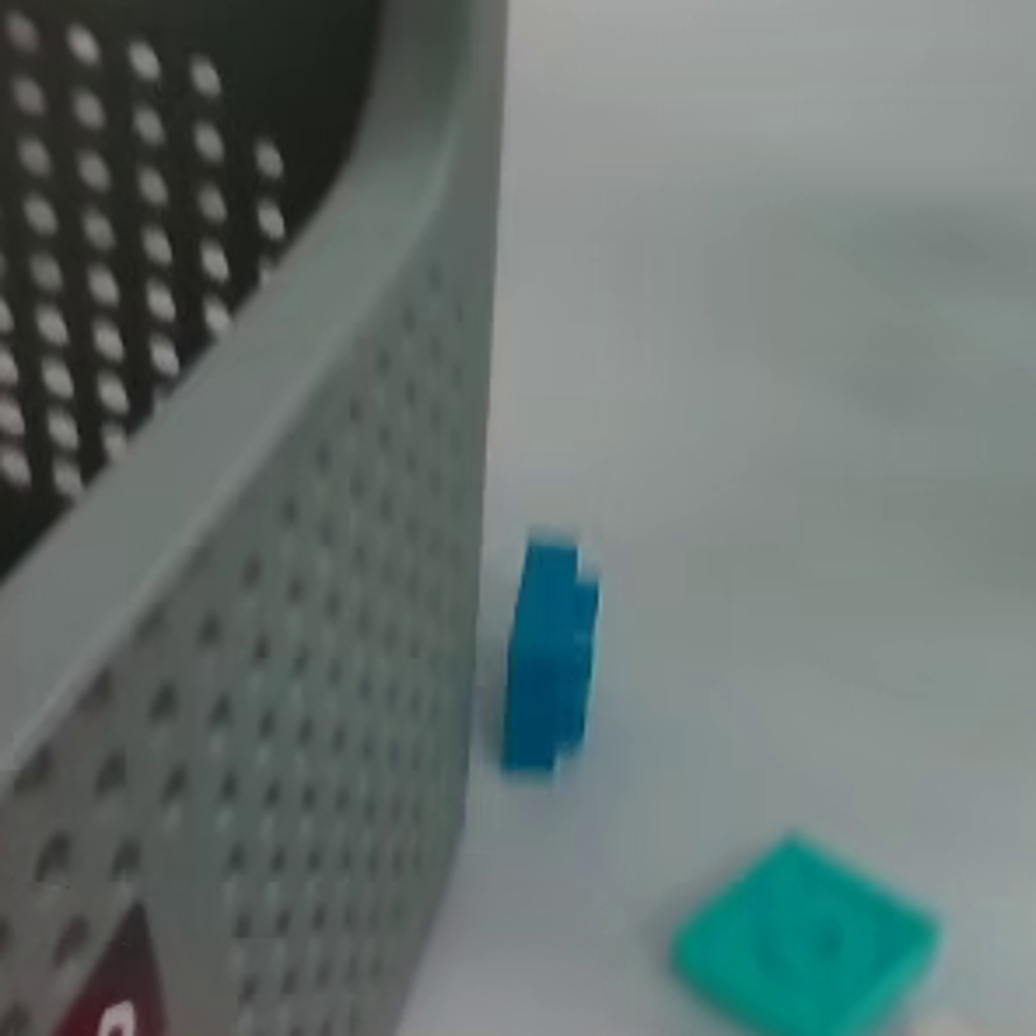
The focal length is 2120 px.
### To look directly at the grey perforated bin located at x=40, y=1013, should a person sharing the camera's viewpoint turn left or right?
Left.

### In a vertically flipped version of this photo, is the grey perforated bin located at x=40, y=1013 on the left or right?
Left.

### Is a right pan the correct fix for the teal block located at x=810, y=953 being off-centre?
Yes.

